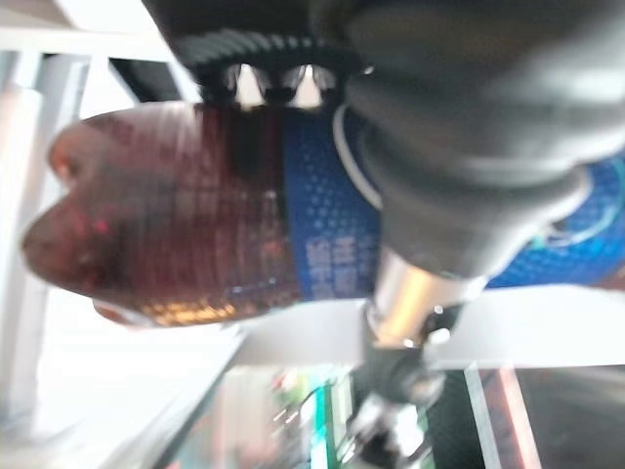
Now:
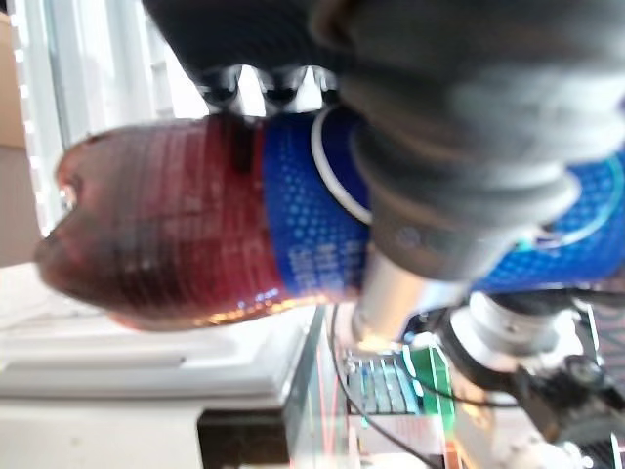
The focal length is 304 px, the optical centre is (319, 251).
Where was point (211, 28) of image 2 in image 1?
on the gripper
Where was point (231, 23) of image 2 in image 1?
on the gripper
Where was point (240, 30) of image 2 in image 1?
on the gripper
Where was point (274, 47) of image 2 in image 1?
on the gripper
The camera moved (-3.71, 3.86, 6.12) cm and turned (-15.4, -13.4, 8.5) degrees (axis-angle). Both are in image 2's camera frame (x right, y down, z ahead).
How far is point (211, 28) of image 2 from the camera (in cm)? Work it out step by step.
Same point in image 1: it moves with the camera, so can't triangulate
Estimated depth ≈ 6.3 cm
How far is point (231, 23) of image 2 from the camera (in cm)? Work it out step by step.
Same point in image 1: it moves with the camera, so can't triangulate
Estimated depth ≈ 6.2 cm
